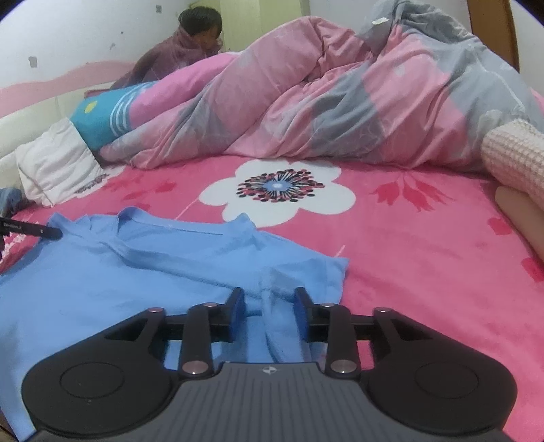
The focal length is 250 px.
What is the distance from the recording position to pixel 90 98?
655mm

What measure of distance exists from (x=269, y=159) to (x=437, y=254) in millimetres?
358

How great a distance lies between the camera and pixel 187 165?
21.25 inches

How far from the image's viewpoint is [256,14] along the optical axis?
1.498m

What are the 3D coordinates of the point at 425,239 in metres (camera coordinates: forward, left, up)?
(0.230, -0.161, -0.006)

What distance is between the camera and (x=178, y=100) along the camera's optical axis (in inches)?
23.03

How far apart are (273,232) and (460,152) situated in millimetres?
357

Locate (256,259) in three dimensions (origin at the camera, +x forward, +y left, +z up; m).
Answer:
(0.199, 0.010, -0.020)

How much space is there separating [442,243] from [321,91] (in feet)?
1.157

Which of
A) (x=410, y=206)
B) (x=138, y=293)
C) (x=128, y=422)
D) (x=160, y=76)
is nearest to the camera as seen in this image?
(x=128, y=422)

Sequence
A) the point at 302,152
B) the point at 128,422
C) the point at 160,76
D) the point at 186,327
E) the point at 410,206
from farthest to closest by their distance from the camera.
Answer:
1. the point at 160,76
2. the point at 302,152
3. the point at 410,206
4. the point at 186,327
5. the point at 128,422

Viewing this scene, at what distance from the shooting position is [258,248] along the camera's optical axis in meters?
0.209

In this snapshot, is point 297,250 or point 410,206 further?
point 410,206

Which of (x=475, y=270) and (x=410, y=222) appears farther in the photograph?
(x=410, y=222)

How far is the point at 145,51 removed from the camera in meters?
1.312

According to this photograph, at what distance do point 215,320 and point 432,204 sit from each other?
0.316 meters

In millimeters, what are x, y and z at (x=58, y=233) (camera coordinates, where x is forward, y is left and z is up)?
(296, 328, 0)

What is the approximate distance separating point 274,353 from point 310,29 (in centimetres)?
62.7

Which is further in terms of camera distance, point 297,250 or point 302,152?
point 302,152

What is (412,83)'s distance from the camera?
0.331 meters

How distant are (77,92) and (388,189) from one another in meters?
1.529

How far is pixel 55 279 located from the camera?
199mm

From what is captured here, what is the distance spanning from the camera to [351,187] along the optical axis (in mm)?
354
